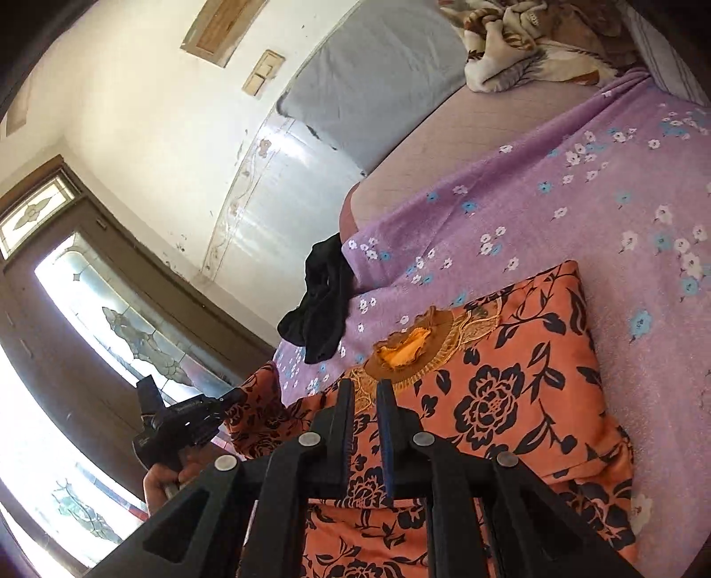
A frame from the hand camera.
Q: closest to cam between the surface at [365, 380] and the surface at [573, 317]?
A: The surface at [573, 317].
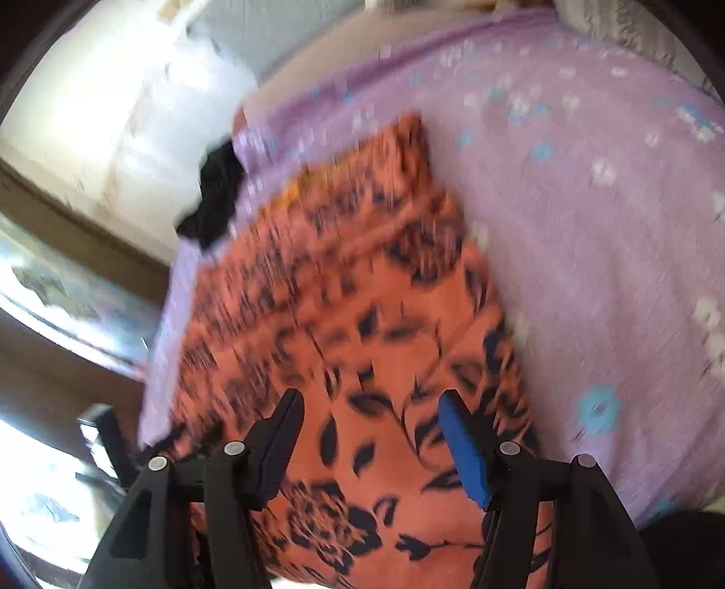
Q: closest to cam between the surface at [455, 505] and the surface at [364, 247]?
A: The surface at [455, 505].
